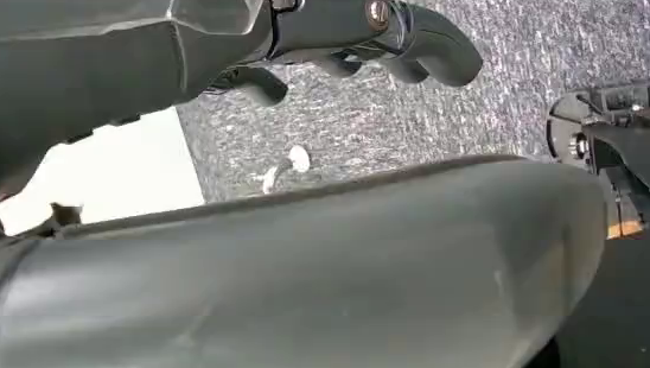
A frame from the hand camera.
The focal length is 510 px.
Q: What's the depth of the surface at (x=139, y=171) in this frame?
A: The surface at (x=139, y=171) sits about 1013 mm away.
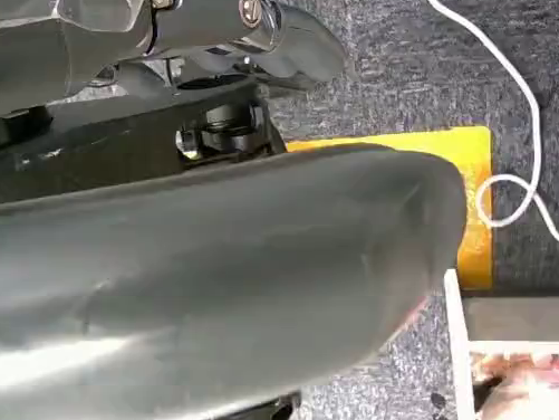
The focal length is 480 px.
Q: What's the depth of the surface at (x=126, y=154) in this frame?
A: The surface at (x=126, y=154) sits about 215 mm away.
